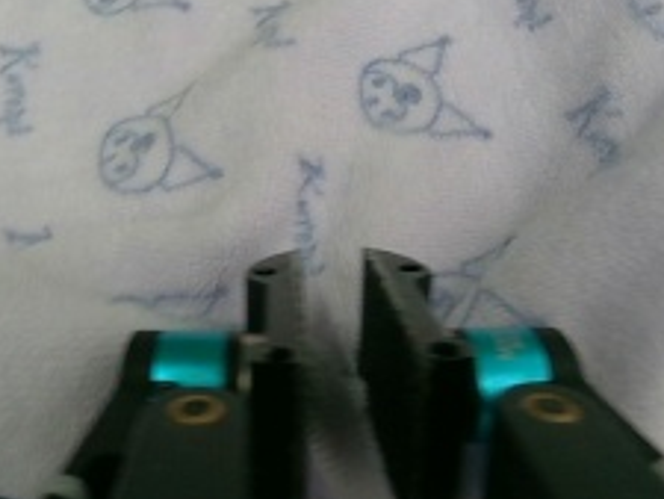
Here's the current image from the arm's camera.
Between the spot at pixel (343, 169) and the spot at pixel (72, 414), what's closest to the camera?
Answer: The spot at pixel (72, 414).
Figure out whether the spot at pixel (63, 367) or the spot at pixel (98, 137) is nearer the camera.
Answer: The spot at pixel (63, 367).
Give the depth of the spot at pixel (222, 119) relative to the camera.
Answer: ~13.5 centimeters.
